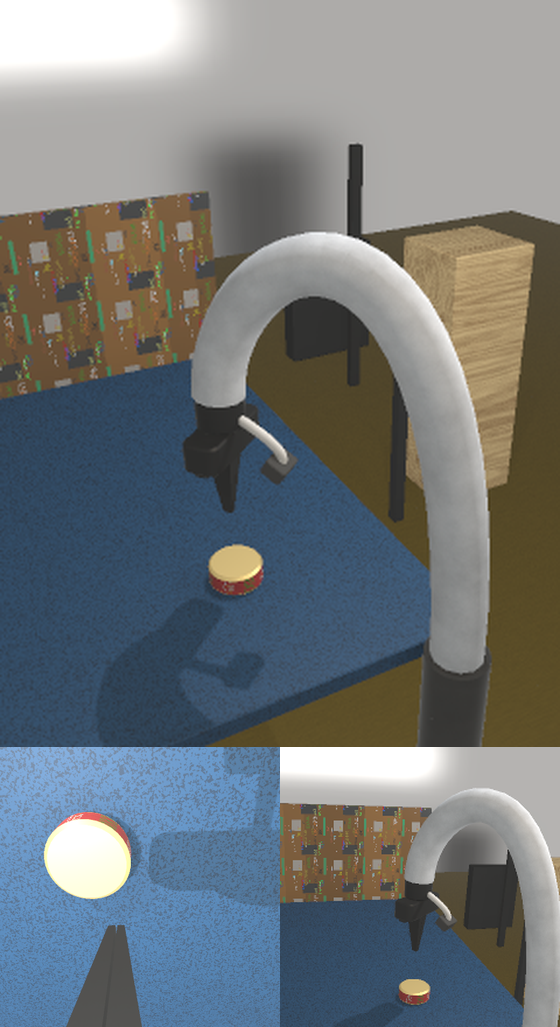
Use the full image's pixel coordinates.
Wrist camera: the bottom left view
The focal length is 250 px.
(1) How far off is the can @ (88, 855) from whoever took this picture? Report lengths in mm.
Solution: 233
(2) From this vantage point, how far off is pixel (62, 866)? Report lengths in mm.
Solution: 238
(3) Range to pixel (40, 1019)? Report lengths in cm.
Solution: 42.5
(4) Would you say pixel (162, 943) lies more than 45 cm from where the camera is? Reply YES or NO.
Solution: NO.
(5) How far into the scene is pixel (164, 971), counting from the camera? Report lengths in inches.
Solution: 14.5
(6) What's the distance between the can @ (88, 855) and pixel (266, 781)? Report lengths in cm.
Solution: 18.2
